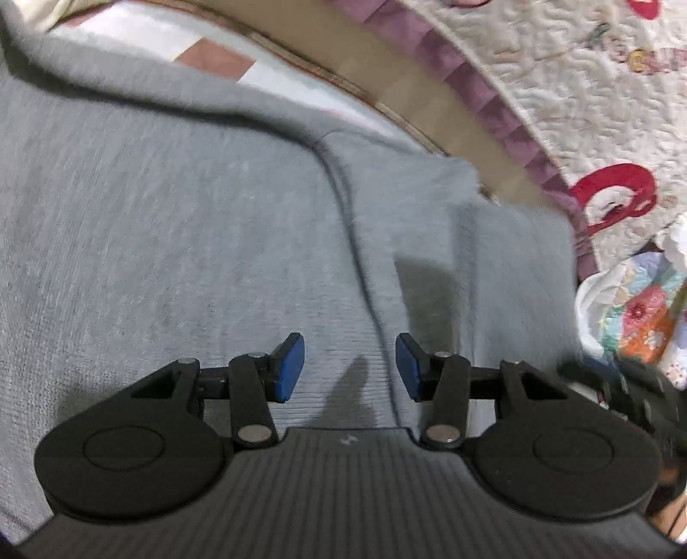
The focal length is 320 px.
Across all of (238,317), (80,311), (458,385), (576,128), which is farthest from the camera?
(576,128)

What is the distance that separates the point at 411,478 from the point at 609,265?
2.380 ft

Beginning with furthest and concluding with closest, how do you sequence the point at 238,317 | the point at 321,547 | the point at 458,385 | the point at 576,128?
the point at 576,128 → the point at 238,317 → the point at 458,385 → the point at 321,547

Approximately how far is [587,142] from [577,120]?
45mm

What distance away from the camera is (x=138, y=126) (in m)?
0.17

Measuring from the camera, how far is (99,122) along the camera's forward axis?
0.494 feet

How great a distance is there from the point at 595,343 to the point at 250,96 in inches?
29.55

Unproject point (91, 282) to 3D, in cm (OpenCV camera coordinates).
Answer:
(-12.7, 0.6, 12.2)

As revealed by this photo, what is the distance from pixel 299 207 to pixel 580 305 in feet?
2.05

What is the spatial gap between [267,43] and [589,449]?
42.0cm

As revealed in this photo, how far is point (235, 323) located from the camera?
0.16 metres

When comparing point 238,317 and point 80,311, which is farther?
point 238,317

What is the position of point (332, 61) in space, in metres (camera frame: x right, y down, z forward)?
(-0.017, -0.252, 0.328)

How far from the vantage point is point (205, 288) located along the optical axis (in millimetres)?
160

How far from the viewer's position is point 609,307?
513 millimetres

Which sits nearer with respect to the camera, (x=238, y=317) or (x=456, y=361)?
(x=456, y=361)

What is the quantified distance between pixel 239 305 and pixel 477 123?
1.218ft

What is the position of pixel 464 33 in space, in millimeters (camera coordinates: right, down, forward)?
(132, -268, 270)

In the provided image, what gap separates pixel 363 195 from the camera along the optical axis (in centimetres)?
25.2

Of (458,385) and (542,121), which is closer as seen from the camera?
(458,385)

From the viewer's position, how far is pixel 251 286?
0.578 ft

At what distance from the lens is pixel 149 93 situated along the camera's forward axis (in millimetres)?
180

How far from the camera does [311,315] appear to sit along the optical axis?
0.19 metres
